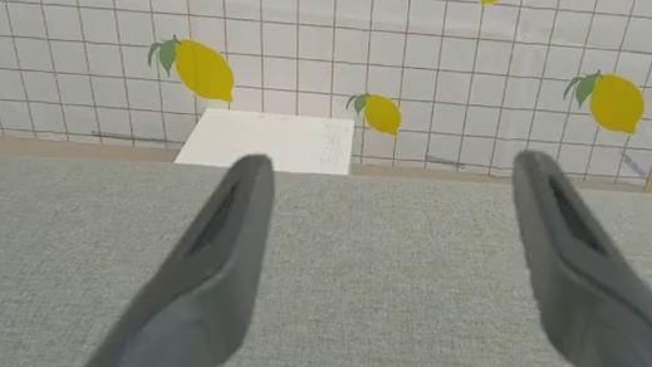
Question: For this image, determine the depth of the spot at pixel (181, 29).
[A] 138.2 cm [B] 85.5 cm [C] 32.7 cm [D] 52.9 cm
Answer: B

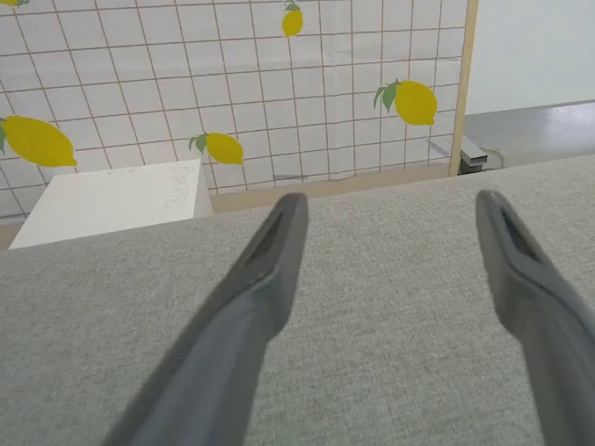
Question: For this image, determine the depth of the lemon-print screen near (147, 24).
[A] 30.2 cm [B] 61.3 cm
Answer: B

